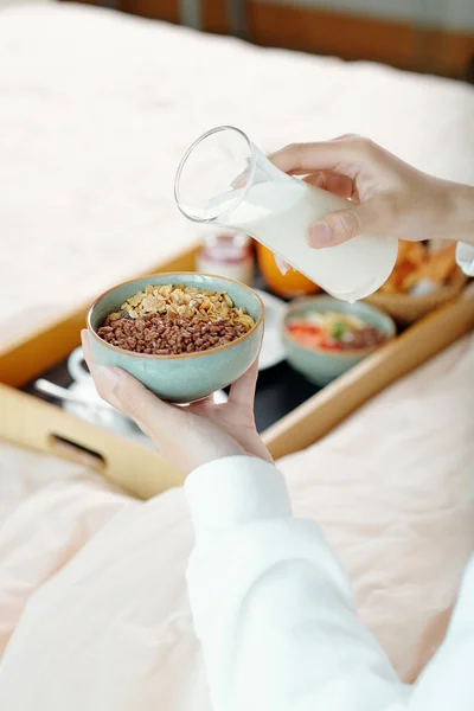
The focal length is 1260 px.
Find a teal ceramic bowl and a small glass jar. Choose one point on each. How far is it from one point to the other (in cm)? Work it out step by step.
Teal ceramic bowl: pixel (186, 365), depth ~ 81.2 cm
Small glass jar: pixel (226, 256), depth ~ 145.6 cm
Gap across the image ~ 12.3 cm
Depth gap = 145.6 - 81.2 = 64.4 cm
Total distance = sqrt(gap across the image**2 + depth gap**2) = sqrt(12.3**2 + 64.4**2) = 65.6 cm
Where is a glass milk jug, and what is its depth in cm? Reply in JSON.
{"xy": [276, 213], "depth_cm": 82.4}
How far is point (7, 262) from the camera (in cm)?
154.6
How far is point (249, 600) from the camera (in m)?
0.791
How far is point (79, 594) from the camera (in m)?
0.969
